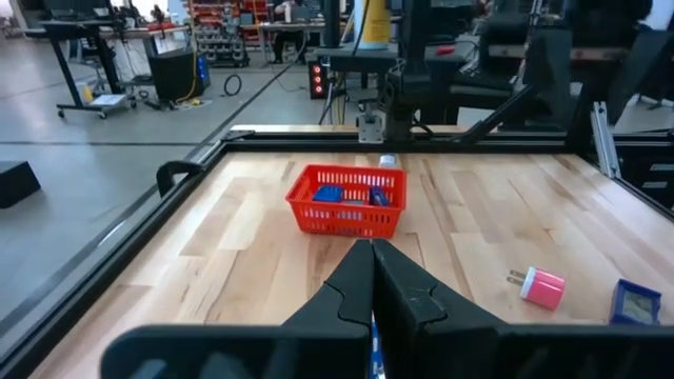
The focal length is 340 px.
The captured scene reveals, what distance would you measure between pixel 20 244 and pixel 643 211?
2.502 meters

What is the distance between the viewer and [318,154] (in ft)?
2.290

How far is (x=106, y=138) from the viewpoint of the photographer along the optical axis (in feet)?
10.087

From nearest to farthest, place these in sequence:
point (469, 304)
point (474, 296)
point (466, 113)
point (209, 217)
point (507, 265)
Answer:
point (469, 304), point (474, 296), point (507, 265), point (209, 217), point (466, 113)

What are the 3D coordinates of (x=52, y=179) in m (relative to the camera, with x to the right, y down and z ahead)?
(-2.055, -0.093, 2.405)

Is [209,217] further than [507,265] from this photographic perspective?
Yes

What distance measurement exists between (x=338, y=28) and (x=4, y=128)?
3.918 meters

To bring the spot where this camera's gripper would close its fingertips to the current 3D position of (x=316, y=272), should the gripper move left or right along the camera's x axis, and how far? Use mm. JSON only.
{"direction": "left", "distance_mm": 38}

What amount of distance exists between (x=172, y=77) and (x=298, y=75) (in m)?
1.885

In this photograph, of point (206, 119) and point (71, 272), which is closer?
point (71, 272)

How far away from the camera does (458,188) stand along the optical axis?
22.21 inches

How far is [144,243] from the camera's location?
44.3cm

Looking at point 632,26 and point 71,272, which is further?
point 71,272

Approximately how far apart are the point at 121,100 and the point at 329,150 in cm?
385.4

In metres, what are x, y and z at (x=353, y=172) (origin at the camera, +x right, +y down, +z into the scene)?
(0.020, -0.031, 0.517)

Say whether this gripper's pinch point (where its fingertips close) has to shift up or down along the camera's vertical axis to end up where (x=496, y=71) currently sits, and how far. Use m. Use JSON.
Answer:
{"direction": "up", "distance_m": 0.139}

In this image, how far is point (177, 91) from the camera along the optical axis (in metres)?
3.843

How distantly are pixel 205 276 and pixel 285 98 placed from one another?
12.678 ft

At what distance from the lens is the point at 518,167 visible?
0.632 meters

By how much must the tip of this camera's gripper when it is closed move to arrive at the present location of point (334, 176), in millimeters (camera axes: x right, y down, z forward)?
(-19, -44, 412)

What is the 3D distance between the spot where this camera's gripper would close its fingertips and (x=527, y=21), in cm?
29.7

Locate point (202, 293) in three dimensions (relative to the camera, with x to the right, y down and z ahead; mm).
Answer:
(-151, 110, 372)

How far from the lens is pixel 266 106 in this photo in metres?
3.790

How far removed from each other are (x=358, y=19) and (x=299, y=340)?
1121 mm

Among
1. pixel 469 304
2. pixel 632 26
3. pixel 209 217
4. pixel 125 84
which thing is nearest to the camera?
pixel 469 304

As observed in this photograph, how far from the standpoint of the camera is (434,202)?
0.529m

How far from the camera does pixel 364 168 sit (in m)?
0.512
